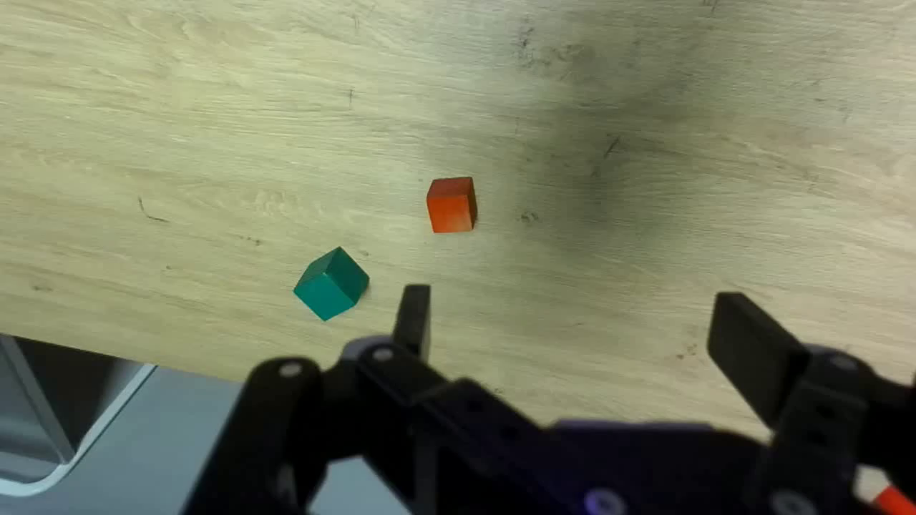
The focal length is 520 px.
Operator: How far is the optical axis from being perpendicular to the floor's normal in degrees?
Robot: about 54 degrees
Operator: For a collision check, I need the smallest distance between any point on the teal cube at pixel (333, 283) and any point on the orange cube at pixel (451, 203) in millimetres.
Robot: about 118 millimetres
